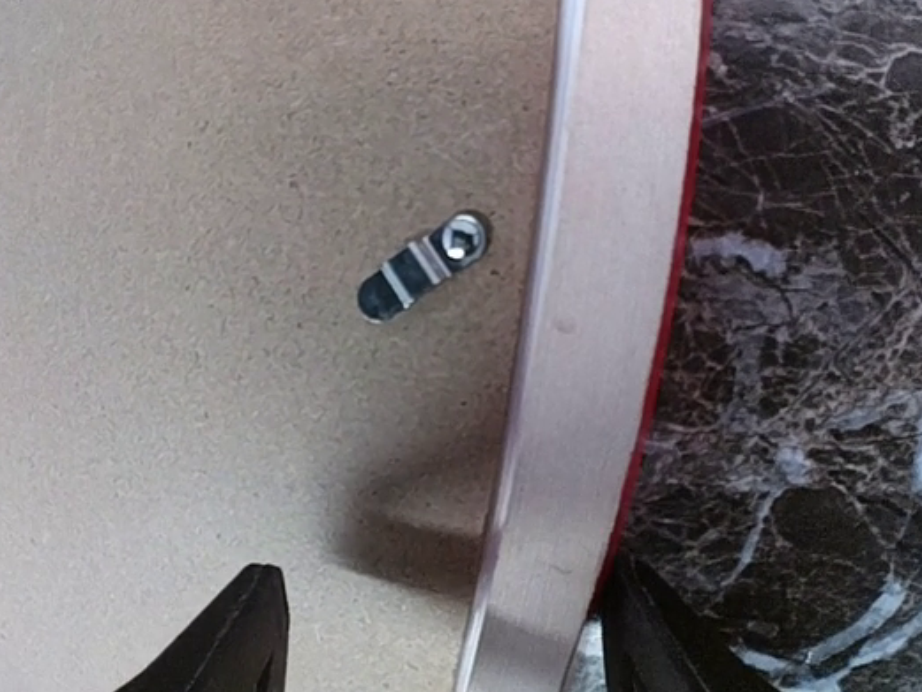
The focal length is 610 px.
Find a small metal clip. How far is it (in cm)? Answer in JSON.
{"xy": [445, 252], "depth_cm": 9.6}
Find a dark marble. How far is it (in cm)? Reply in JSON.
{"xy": [830, 503], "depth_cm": 7.9}
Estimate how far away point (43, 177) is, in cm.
12.6
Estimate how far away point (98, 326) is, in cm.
12.1
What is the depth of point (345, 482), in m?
0.104
